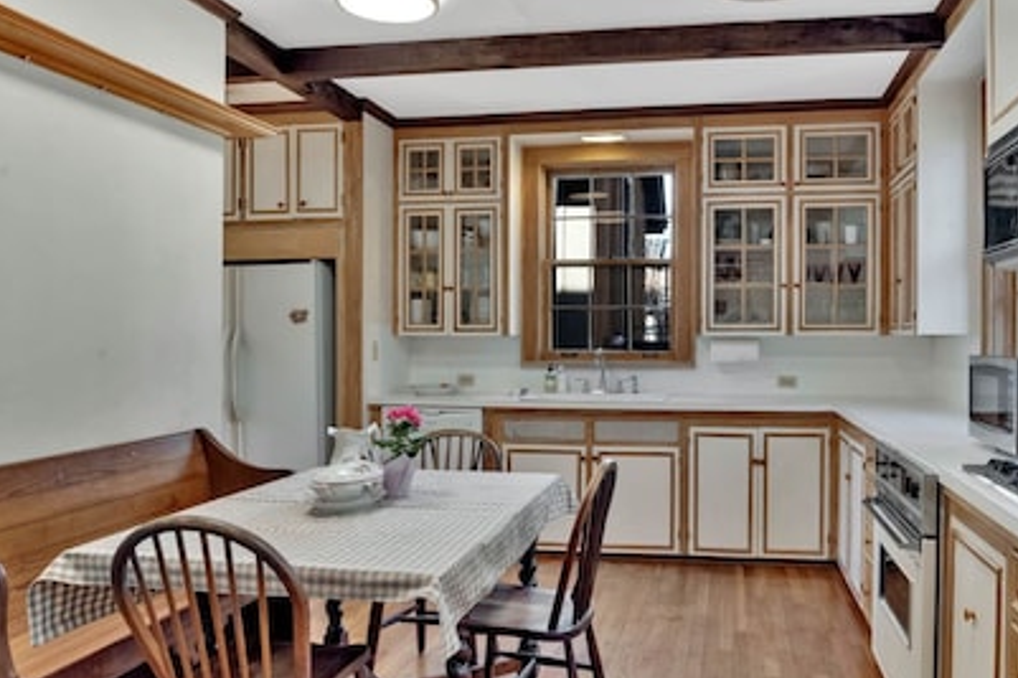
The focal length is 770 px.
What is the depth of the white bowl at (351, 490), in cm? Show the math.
Edge pixels: (309, 491), (383, 478)
Real span ≈ 22.4 cm
Apparent span = √((383 - 309)² + (491 - 478)²) = 75 px
Depth = focal length · real span / apparent span = 770 · 22.4 / 75 = 230.0 cm
